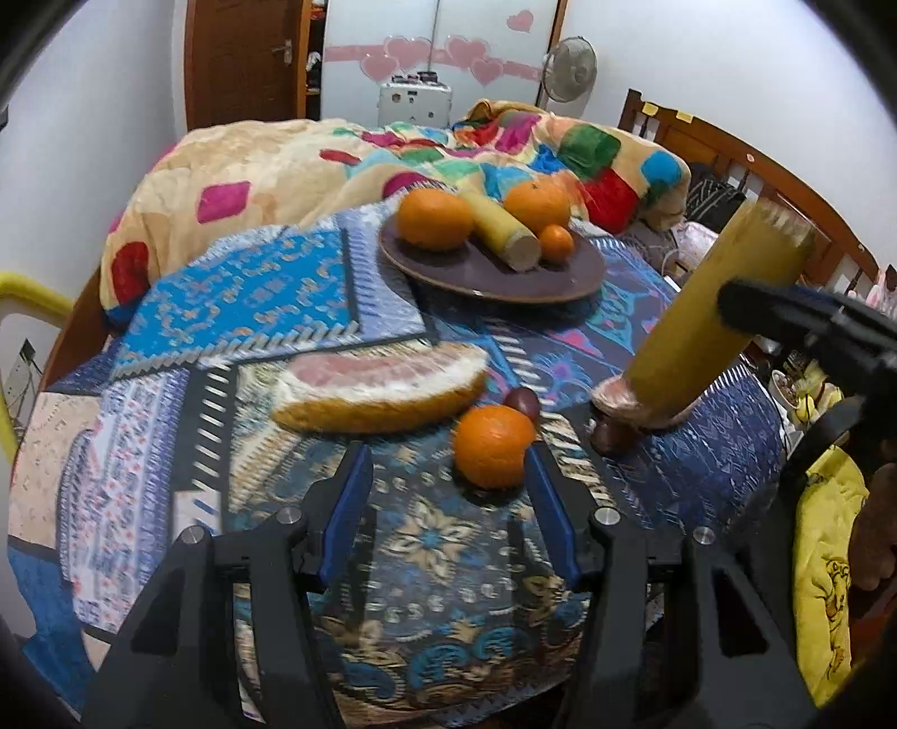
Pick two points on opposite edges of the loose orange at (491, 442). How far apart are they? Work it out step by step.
True span ≈ 3.7 cm
Endpoints: (478, 486), (503, 405)
Span in the image = √((503 − 478)² + (486 − 405)²) = 85 px
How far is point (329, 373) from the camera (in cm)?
16.5
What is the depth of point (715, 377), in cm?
11.4
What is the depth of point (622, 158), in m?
0.572
